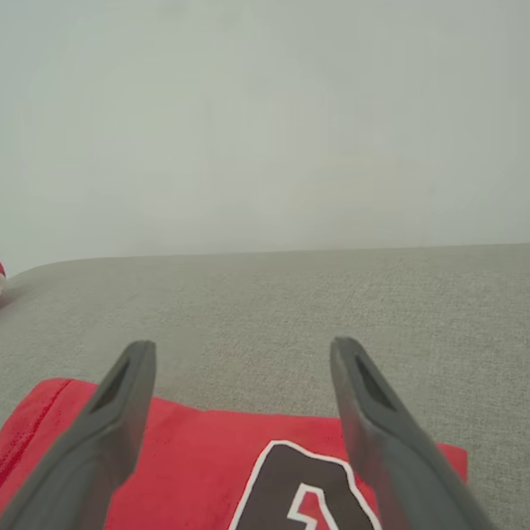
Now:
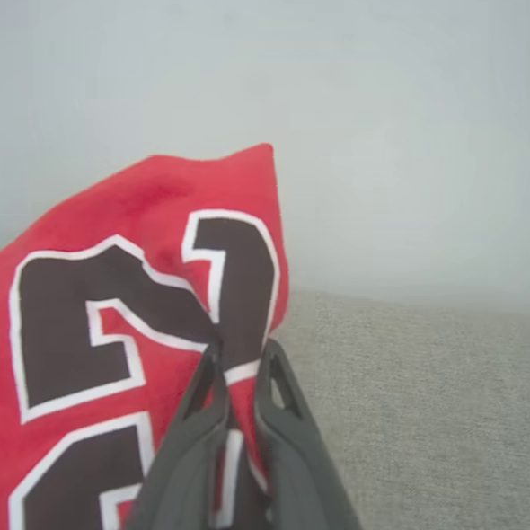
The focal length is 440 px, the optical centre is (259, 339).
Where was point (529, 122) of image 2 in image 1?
out of view
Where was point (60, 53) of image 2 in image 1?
[385, 87]
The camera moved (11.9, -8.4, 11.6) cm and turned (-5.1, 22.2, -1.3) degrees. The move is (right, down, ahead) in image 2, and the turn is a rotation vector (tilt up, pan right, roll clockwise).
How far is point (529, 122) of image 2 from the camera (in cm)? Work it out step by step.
Match in image 1: out of view, so can't triangulate
Depth ≈ 33.0 cm
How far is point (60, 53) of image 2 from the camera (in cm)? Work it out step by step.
Match in image 1: (385, 87)
Lens distortion: small
With the camera's turn undone = (385, 87) rotated by (5.1, -22.2, 1.3) degrees = (219, 44)
Parallax in x = 219 - 60 = 159 px
Pixels from centre = 219 - 259 = -40 px
Depth = (focal length × move right - pixels from centre × move ahead) / parallax = (440 × 11.9 - (-40) × 11.6) / 159 = (5236 - (-464)) / 159 = 5700 / 159 = 35.8 cm
